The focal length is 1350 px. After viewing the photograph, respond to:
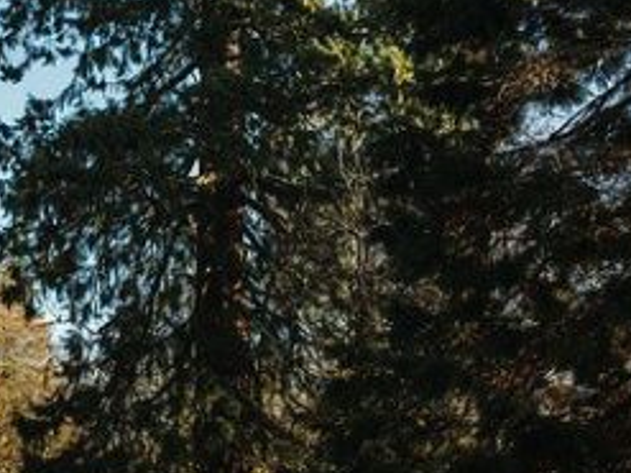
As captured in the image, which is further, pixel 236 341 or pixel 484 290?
pixel 236 341

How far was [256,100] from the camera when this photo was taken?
21109 millimetres

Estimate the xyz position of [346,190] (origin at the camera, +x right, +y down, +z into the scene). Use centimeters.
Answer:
(46, -73, 2177)

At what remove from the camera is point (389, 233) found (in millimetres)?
15100

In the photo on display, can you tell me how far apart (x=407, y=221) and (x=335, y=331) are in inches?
306

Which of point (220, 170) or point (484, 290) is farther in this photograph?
point (220, 170)

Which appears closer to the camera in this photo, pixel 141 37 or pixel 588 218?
pixel 588 218

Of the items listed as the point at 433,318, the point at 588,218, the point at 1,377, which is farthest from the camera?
the point at 1,377

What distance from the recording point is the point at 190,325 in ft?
71.9

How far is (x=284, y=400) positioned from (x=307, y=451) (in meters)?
0.97

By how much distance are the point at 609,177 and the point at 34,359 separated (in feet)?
109

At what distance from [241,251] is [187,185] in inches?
64.1

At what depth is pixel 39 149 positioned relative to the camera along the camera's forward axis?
68.7ft

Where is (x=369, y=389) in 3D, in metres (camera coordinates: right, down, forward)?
(0.59, 1.79, 16.31)

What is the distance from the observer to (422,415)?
14869 mm

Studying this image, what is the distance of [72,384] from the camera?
74.8ft

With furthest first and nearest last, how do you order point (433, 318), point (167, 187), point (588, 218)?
point (167, 187)
point (433, 318)
point (588, 218)

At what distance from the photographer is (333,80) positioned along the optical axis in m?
21.2

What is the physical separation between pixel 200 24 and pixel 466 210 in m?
9.40

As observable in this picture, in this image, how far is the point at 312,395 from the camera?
72.1ft

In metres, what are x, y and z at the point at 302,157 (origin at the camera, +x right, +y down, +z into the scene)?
(-0.22, -1.25, 21.56)

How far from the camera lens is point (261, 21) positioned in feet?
70.3

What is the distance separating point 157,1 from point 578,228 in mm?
11664
